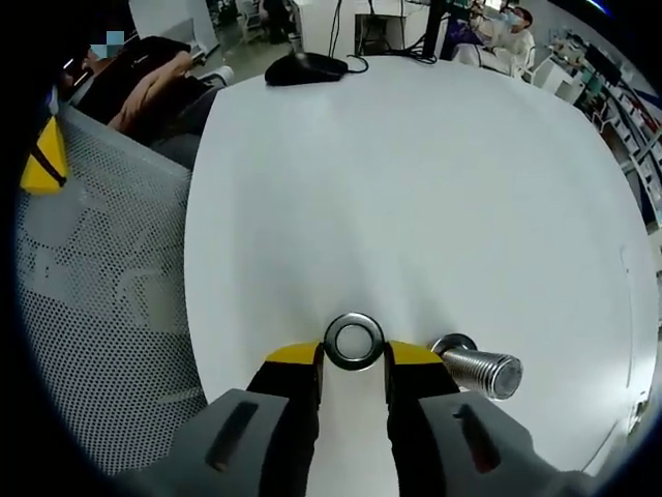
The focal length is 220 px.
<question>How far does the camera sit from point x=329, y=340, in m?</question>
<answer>About 0.124 m.</answer>
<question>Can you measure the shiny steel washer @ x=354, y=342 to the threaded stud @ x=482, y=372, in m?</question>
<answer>About 0.078 m, straight-line.</answer>
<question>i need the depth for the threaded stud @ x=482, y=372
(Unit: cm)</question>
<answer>It's roughly 6.5 cm from the lens.</answer>
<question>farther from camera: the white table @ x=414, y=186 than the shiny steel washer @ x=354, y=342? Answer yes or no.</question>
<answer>yes</answer>
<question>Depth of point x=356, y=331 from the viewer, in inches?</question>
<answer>About 5.0 in.</answer>
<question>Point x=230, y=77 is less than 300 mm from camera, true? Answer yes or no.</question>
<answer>no</answer>
